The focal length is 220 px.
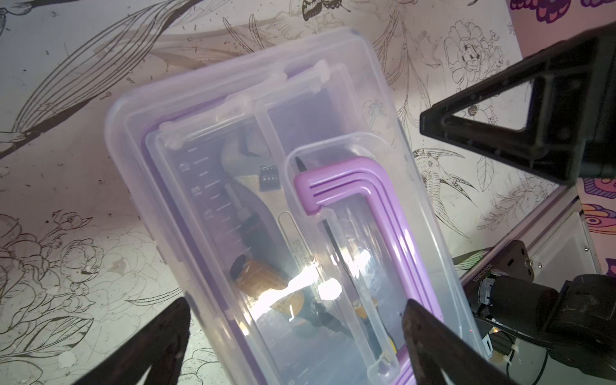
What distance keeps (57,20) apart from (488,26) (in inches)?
22.11

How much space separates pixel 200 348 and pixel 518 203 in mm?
514

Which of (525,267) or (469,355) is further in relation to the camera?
(525,267)

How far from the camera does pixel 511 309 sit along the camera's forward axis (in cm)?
28.0

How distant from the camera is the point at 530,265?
357 millimetres

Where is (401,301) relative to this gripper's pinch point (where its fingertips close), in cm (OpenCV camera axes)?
(12.5, 7.9, 17.0)

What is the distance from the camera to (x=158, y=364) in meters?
0.079

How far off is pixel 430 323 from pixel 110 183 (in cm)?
23.6

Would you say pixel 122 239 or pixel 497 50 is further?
pixel 497 50

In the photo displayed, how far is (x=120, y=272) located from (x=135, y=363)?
155 millimetres

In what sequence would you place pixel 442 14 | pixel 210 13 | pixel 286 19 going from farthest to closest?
pixel 442 14, pixel 286 19, pixel 210 13

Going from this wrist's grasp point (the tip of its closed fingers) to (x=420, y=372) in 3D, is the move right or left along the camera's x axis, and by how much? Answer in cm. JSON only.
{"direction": "right", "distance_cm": 4.7}

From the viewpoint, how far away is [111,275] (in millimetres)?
179

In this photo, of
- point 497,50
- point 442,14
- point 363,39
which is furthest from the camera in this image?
point 497,50

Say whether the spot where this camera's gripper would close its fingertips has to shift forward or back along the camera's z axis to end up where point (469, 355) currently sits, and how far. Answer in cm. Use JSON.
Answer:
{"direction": "back", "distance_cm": 3.1}

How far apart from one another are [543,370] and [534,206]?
0.258 metres

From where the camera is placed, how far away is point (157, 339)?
74 mm

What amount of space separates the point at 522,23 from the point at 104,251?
0.679 metres

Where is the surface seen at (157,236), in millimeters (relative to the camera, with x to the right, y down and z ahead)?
(-120, 37, 183)

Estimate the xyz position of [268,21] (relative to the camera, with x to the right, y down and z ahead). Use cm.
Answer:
(-3.4, -16.9, 23.1)

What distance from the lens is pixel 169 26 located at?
0.200 metres

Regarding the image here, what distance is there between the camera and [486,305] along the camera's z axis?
0.308 m

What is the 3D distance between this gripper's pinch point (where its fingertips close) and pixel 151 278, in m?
0.161

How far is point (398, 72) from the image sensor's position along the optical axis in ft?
0.952

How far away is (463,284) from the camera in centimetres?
31.1

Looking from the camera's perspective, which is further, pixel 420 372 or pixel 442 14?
pixel 442 14

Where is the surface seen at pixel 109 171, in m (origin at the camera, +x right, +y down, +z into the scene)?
(-0.160, -0.014, 0.181)
